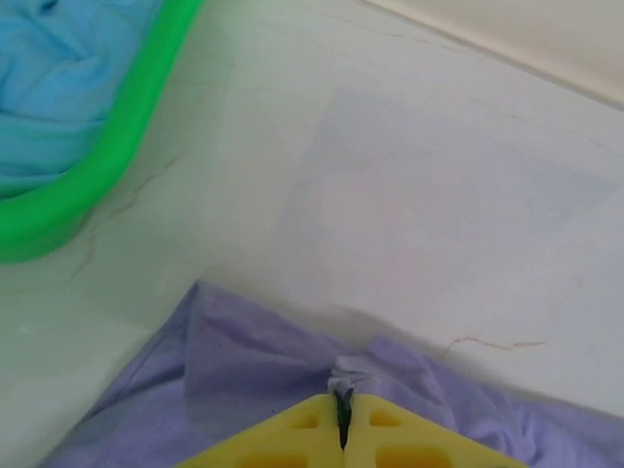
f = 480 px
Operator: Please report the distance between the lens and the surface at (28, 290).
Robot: The camera is 0.239 metres from the surface at (28, 290).
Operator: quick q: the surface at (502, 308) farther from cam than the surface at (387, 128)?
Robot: No
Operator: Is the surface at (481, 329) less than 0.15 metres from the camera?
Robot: No
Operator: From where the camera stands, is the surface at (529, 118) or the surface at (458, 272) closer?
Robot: the surface at (458, 272)
